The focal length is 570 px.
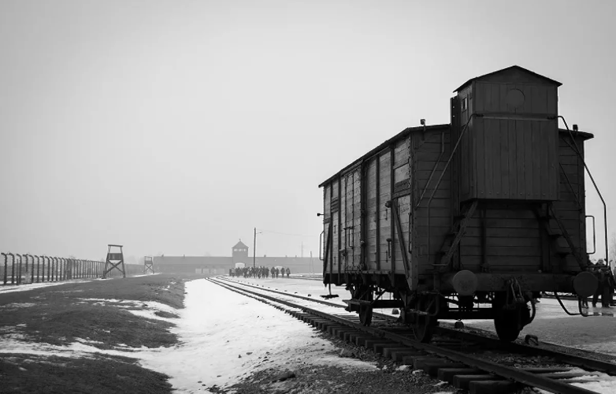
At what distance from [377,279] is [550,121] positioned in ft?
16.1

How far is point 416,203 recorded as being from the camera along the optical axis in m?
10.4

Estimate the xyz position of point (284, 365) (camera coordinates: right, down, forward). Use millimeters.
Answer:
(-417, 3010, 10102)

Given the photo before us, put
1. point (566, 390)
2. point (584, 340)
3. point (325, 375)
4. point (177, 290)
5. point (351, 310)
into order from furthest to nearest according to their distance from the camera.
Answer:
1. point (177, 290)
2. point (351, 310)
3. point (584, 340)
4. point (325, 375)
5. point (566, 390)

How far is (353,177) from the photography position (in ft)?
48.8

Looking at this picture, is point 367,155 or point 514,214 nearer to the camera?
point 514,214

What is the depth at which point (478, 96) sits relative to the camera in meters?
10.3

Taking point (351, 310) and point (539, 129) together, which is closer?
point (539, 129)

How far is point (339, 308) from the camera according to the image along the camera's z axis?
2100 cm

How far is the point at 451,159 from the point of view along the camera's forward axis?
10.5 metres

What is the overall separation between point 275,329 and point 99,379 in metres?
6.30

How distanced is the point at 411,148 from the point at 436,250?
1.94 m

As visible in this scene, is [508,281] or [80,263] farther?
[80,263]

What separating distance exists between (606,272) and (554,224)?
1.86 meters

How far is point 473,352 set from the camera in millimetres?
9727

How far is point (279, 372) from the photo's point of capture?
968 centimetres

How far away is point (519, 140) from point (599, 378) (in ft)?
14.7

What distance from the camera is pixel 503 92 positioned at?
1043 cm

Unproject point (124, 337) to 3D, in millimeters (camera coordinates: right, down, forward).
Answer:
(-4740, 3649, 14656)

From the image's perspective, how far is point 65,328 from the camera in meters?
14.1

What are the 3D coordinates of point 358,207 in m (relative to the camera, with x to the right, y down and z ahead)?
(1.27, 0.25, 14.38)

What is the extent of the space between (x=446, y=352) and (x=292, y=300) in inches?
690

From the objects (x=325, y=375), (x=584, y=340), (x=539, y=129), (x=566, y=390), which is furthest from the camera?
(x=584, y=340)
